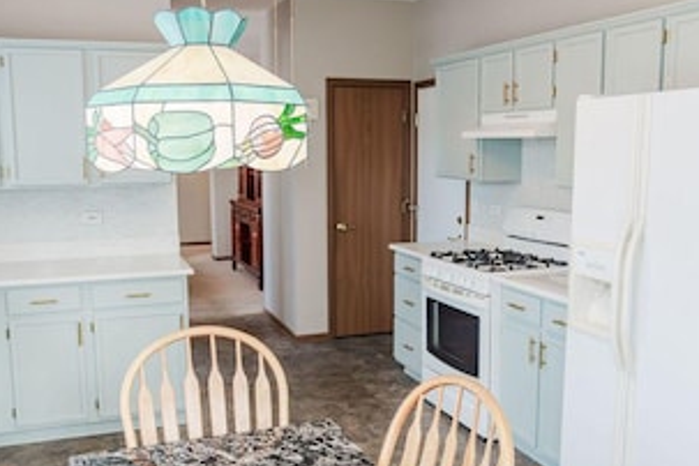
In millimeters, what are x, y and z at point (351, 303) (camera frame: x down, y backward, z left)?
(594, -6223, -22)

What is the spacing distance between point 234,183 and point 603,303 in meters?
8.23

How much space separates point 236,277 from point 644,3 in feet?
20.7

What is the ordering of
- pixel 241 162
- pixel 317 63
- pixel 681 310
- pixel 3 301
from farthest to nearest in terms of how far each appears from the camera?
pixel 317 63
pixel 3 301
pixel 681 310
pixel 241 162

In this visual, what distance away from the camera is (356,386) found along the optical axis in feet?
16.5

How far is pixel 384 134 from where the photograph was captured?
6.19 metres

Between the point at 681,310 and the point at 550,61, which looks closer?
the point at 681,310

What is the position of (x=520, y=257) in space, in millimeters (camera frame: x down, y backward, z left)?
(152, -4552, -1045)

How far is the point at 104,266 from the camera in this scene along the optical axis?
4.20m

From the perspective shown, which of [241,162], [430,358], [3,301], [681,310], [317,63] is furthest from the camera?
[317,63]

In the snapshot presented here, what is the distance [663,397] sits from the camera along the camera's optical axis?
104 inches

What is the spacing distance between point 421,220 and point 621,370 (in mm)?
3446

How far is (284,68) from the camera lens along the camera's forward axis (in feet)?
19.9

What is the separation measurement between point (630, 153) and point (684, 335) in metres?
0.69

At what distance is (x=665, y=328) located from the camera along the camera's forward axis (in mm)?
2615

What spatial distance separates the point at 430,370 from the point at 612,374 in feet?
6.29

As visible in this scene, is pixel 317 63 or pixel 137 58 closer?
pixel 137 58

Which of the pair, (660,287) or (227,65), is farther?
(660,287)

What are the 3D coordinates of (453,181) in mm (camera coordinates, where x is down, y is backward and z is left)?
(-383, -5610, -781)

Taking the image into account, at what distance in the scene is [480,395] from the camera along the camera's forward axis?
1.92 m

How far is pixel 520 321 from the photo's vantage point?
374 centimetres

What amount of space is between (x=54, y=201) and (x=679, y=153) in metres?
3.47

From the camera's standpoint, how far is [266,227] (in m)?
6.93
